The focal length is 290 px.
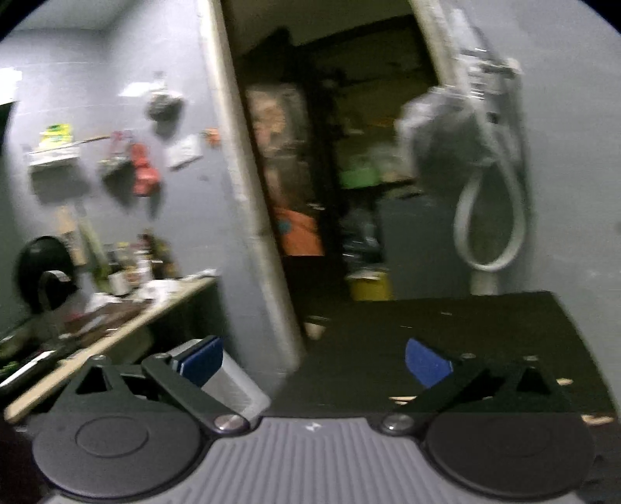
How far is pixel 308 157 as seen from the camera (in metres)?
1.608

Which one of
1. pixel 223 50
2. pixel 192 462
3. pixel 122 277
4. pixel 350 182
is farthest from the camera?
pixel 350 182

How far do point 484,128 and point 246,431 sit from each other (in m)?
0.647

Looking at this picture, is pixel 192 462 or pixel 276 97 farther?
pixel 276 97

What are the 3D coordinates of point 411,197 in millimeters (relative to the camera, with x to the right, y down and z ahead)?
(394, -298, 1088)

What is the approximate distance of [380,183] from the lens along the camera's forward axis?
1901 millimetres

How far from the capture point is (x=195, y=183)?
3.292 feet

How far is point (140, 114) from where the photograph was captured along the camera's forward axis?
987 millimetres

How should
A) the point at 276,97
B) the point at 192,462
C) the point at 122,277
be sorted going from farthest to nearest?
the point at 276,97 → the point at 122,277 → the point at 192,462

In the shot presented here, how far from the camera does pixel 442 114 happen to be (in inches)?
18.67

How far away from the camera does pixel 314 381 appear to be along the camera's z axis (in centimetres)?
42.0

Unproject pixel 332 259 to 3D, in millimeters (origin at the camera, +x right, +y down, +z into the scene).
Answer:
(115, -74, 1776)

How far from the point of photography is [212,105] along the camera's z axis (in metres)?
0.860

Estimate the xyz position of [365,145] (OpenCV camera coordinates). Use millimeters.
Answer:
(364, -895, 1887)

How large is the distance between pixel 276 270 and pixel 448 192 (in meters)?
0.675

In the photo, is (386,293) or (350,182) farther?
(350,182)

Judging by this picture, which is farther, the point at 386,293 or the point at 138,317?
the point at 386,293

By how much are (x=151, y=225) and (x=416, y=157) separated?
115.9 cm

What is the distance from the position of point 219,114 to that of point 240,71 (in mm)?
225

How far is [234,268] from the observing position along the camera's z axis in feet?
3.502

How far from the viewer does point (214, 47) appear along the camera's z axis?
773 mm

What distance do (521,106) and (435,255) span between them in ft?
2.431

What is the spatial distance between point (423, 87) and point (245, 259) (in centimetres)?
163.0
